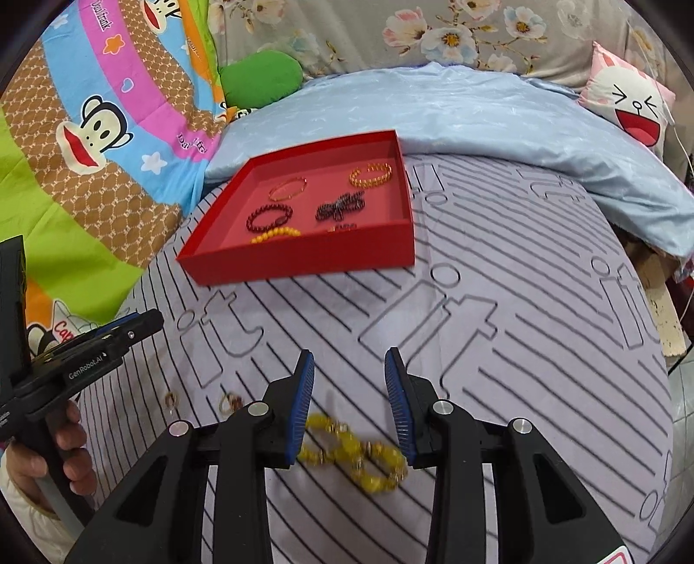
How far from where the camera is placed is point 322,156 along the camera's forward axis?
1.257 feet

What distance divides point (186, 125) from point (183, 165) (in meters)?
0.18

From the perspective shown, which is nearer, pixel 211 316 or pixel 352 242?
pixel 352 242

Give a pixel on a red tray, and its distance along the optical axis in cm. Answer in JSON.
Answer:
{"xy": [303, 260], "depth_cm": 23.5}

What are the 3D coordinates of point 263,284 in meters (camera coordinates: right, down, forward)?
(-0.085, -0.007, 0.259)

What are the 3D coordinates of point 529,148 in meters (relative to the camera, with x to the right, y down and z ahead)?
(0.275, -0.218, 0.297)

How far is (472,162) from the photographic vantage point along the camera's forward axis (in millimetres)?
329

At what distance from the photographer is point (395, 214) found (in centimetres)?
28.2

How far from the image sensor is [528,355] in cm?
15.9

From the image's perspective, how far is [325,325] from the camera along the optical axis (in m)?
0.21

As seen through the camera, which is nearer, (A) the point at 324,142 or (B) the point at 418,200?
(B) the point at 418,200

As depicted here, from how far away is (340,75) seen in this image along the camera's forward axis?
0.85 metres

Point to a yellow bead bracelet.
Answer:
[353,451]

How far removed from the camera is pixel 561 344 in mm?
155

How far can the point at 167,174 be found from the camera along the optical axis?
443mm

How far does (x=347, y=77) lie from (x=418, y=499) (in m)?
1.19

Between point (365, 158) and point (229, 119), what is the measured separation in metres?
0.67

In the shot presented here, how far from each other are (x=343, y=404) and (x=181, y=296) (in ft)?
0.79

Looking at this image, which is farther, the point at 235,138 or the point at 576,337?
the point at 235,138
